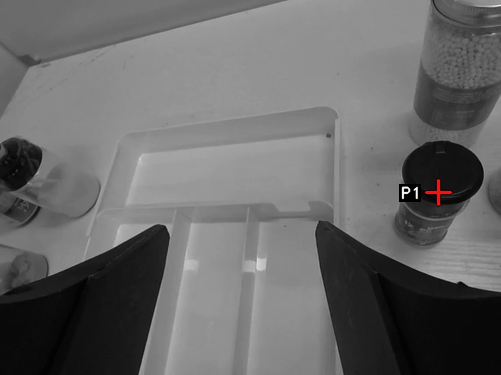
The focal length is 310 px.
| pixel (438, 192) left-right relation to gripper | right |
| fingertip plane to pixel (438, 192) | 27mm |
